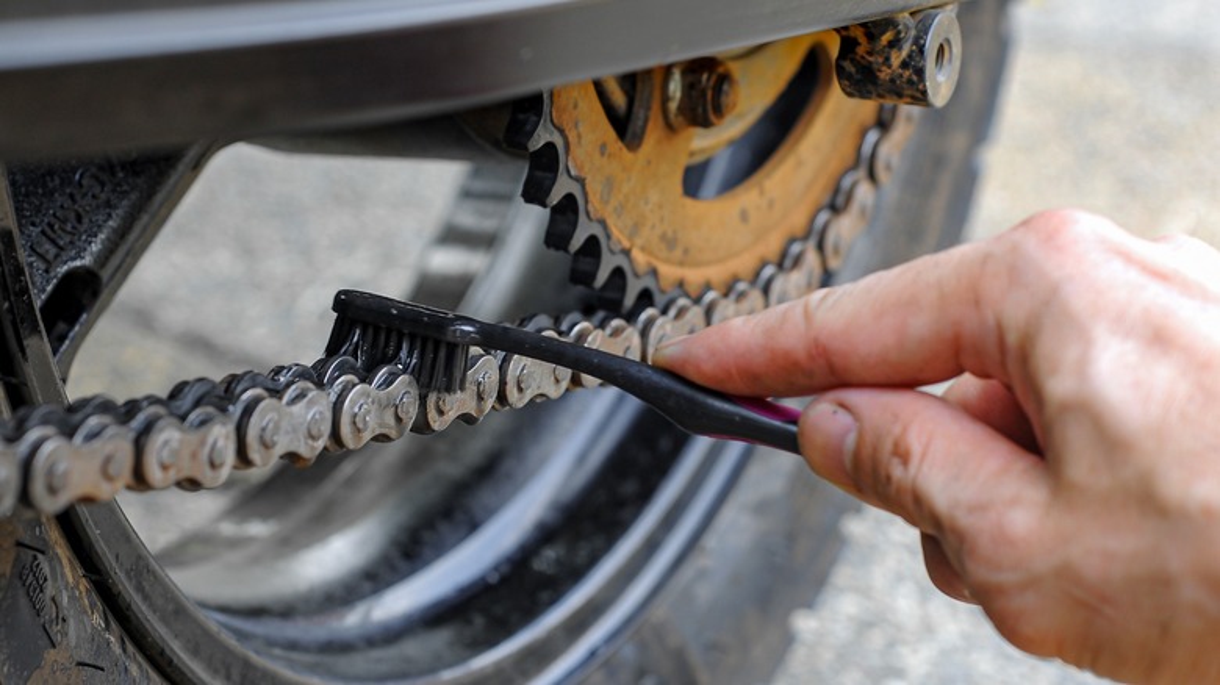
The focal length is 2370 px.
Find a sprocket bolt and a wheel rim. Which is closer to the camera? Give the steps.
Sprocket bolt: pixel (699, 94), depth ~ 79.0 cm
Wheel rim: pixel (443, 579), depth ~ 99.0 cm
Compare the depths: 79.0 < 99.0
Closer: sprocket bolt
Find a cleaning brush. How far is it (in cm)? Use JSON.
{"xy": [459, 333], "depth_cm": 70.5}
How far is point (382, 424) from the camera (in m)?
0.702
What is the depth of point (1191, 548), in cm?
58.1
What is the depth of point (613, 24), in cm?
60.3
